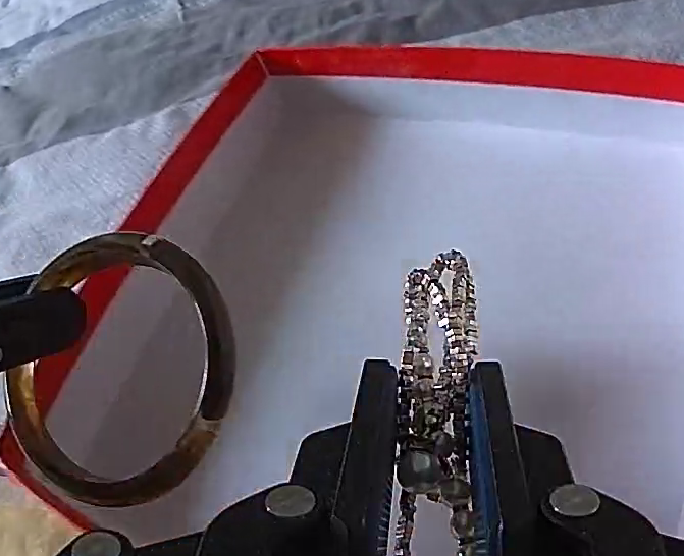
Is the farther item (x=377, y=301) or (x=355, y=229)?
(x=355, y=229)

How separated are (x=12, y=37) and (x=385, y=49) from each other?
0.53 m

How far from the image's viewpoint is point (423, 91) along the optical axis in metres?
0.25

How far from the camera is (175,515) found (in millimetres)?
196

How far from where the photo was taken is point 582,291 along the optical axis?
0.640ft

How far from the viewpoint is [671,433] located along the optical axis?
15.7 cm

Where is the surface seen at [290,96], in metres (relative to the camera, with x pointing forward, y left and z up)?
(0.277, 0.025, 0.082)

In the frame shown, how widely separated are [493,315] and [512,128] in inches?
3.44

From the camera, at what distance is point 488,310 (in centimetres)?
20.4

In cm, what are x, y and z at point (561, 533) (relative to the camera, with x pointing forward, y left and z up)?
(7.0, -2.6, -3.2)

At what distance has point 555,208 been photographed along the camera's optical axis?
8.57 inches

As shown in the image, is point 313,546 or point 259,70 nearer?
point 313,546

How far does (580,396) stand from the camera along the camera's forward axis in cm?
17.5

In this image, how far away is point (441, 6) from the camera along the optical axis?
1.052 feet

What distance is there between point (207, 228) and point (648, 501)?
0.20m

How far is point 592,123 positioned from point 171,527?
21.2cm

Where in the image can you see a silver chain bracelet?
(438, 300)

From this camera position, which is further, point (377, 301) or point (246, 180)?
point (246, 180)
